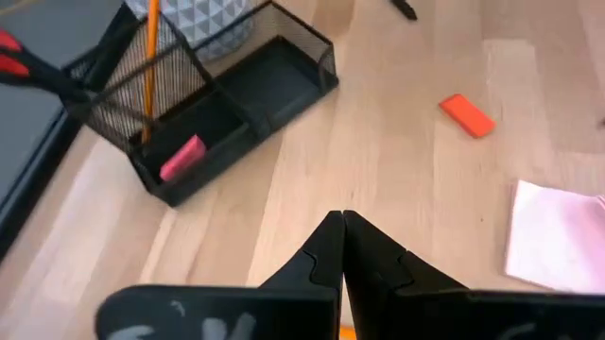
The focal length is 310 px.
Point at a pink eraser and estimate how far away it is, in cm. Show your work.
Position in the image: (192, 151)
Opposite edges: (163, 179), (202, 142)
Size in the image = sqrt((202 - 163)**2 + (179 - 142)**2) = 54 px
True size ~ 4.9 cm
Depth = focal length * true size / size in the image = 310 * 4.9 / 54 = 28.1 cm
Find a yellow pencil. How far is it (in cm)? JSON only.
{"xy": [149, 103], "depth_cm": 25.8}
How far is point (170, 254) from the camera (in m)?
0.262
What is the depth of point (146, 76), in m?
0.236
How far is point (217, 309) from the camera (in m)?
0.036
